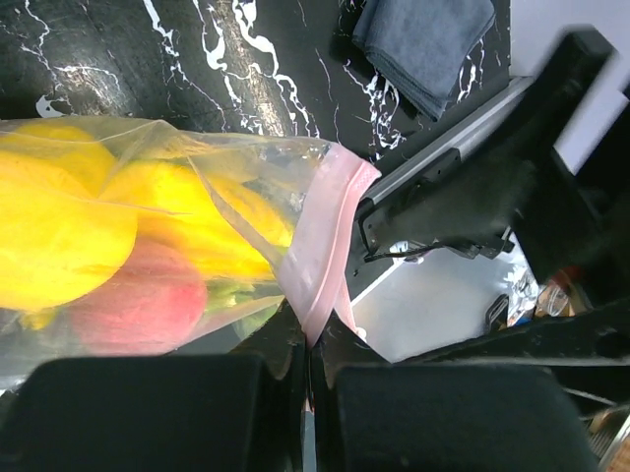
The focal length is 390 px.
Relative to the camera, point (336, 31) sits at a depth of 15.0 inches.
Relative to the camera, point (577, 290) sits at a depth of 6.6 inches.
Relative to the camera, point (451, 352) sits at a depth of 5.6 inches.
